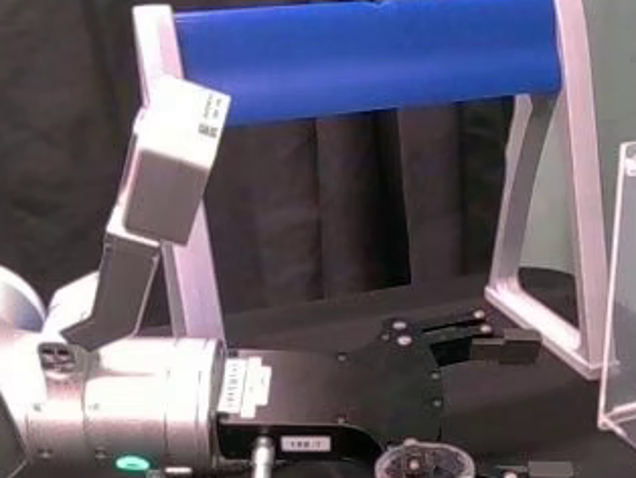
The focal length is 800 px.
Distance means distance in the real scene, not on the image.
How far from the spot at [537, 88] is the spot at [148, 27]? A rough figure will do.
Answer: Close to 0.26 m.
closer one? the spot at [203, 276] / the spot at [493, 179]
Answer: It looks like the spot at [203, 276] is nearer.
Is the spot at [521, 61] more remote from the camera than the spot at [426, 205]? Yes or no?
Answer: No
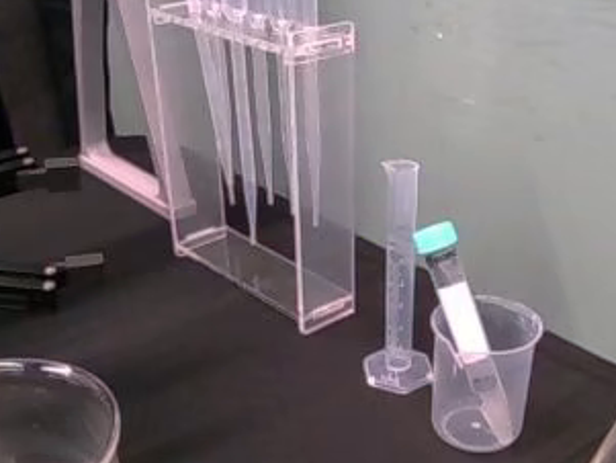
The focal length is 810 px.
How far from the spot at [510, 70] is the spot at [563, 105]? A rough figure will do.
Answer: Close to 0.07 m.
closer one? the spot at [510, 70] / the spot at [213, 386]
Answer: It looks like the spot at [213, 386] is nearer.
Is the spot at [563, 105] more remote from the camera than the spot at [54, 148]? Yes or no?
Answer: No
